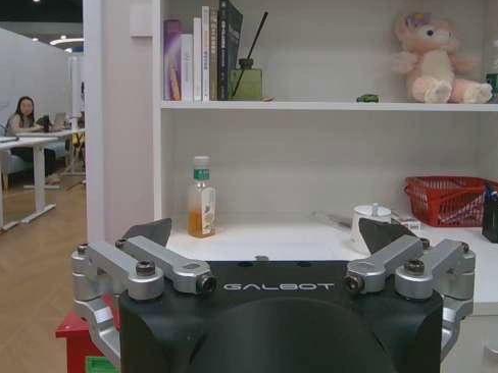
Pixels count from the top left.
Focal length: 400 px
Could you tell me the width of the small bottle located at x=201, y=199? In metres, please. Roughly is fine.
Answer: 0.07
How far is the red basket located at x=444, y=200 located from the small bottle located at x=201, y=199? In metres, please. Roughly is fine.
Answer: 0.65
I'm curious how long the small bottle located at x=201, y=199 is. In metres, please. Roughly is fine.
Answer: 0.20
